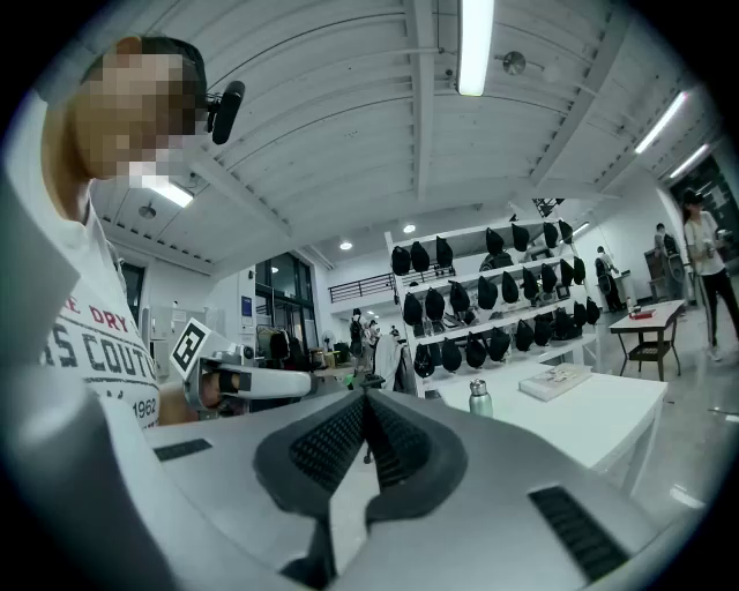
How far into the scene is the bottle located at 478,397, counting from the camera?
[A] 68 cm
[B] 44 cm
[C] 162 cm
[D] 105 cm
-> B
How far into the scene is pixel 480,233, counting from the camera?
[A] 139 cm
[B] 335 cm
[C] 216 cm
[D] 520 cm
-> A
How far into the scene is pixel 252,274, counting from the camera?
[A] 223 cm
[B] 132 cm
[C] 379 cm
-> C
